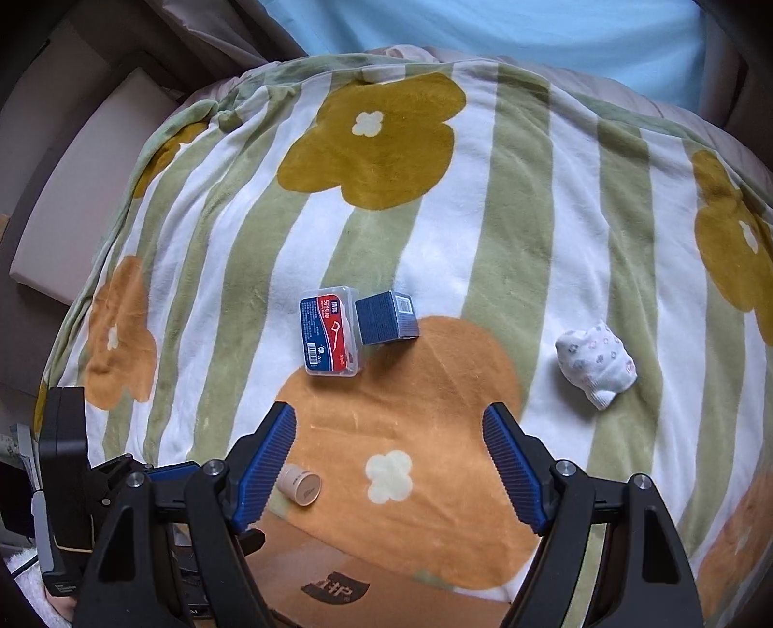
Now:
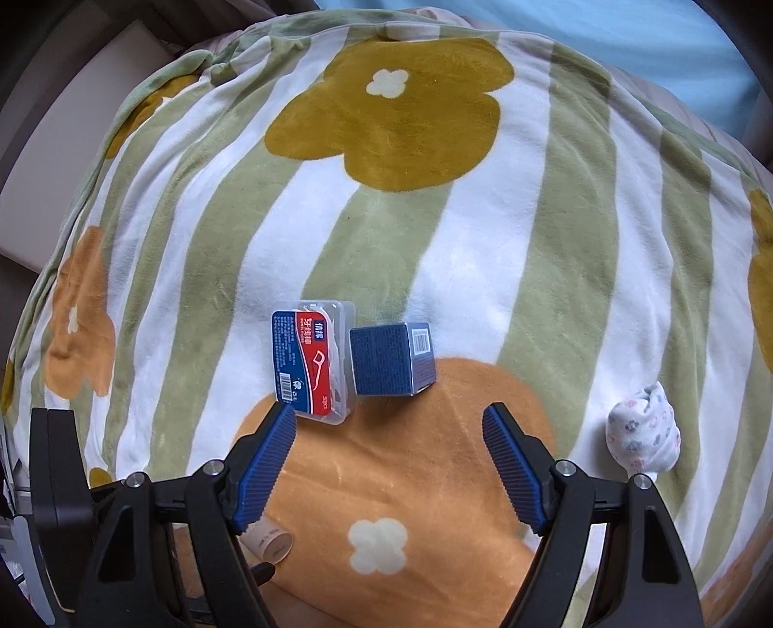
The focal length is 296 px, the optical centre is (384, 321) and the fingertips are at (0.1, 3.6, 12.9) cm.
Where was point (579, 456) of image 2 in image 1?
[540, 384]
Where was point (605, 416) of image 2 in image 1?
[553, 347]
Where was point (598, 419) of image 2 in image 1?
[551, 353]
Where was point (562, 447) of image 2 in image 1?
[523, 377]
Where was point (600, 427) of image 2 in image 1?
[554, 358]
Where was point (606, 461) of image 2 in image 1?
[564, 385]
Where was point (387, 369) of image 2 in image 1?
[381, 323]
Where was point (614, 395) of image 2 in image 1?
[560, 332]
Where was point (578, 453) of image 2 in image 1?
[538, 382]
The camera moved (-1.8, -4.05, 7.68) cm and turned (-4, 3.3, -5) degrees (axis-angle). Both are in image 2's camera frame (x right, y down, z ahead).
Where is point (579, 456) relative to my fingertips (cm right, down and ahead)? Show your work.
In image 1: (540, 384)
Lens distortion: too large to triangulate
Depth by eye: about 15.0 cm
Right of the camera: about 13.0 cm
Down from the camera: about 9.0 cm
From the fingertips = (right, down, depth) - fingertips = (13.0, 9.0, 15.0) - (0.1, 3.6, 12.9) = (12.9, 5.4, 2.1) cm
Between the fingers? no
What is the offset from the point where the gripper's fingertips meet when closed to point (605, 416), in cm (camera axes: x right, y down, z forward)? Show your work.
In image 1: (553, 347)
Lens distortion: too large to triangulate
Depth by eye: about 15.3 cm
Right of the camera: about 15.1 cm
Down from the camera: about 6.5 cm
From the fingertips = (right, down, depth) - fingertips = (15.1, 6.5, 15.3) - (0.1, 3.6, 12.9) = (15.0, 2.9, 2.4) cm
Between the fingers? no
